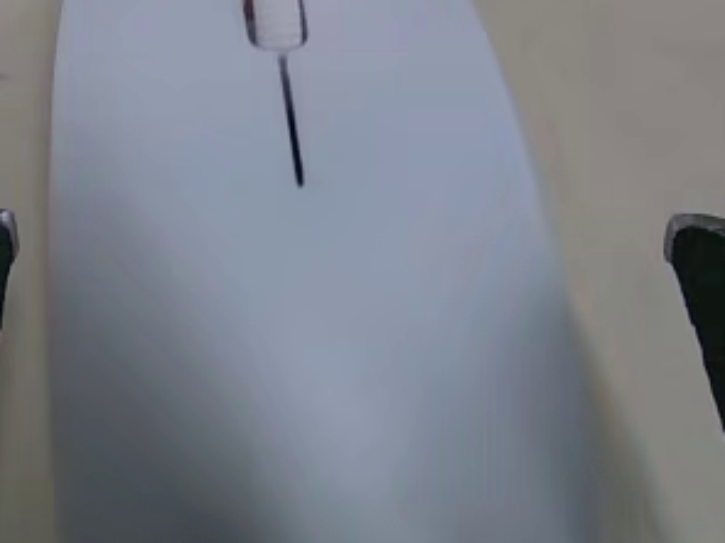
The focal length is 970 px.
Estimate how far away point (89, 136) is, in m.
0.110
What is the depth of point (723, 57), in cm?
14.7
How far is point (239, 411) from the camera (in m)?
0.089
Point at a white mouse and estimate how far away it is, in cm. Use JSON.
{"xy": [325, 443], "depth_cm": 8.7}
